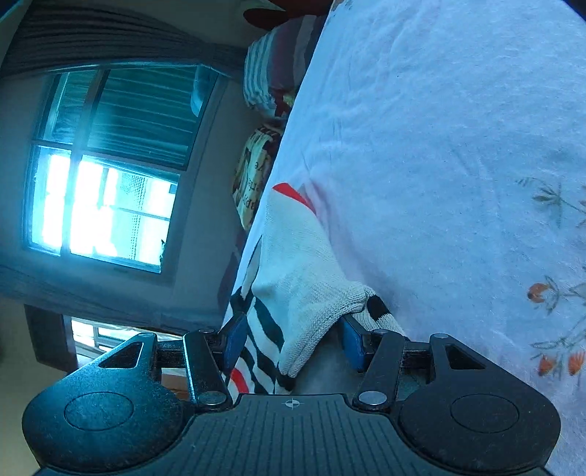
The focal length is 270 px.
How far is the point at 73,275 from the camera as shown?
1575mm

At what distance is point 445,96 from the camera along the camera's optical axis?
0.121m

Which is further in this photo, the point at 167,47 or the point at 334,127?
the point at 167,47

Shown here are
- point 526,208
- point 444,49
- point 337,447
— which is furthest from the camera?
point 444,49

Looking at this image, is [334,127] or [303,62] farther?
[303,62]

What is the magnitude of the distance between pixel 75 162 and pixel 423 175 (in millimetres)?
2121

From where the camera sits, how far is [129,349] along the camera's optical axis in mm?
74

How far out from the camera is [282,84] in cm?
102.1

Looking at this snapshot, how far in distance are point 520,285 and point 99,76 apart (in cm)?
217.1

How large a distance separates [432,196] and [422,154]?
29mm

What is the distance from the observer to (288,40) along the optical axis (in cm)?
90.0

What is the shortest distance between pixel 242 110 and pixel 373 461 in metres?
1.828

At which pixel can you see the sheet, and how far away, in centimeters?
[457,165], 11.6 centimeters

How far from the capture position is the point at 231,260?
1.837 m

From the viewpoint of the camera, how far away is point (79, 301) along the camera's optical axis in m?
1.490

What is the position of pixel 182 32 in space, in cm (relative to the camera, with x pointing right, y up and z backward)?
(-70.8, 138.8, -117.6)

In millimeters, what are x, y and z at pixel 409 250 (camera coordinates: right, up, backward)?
(64, 1, -142)

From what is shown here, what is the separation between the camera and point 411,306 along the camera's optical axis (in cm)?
13.3

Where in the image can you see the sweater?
[303, 278]
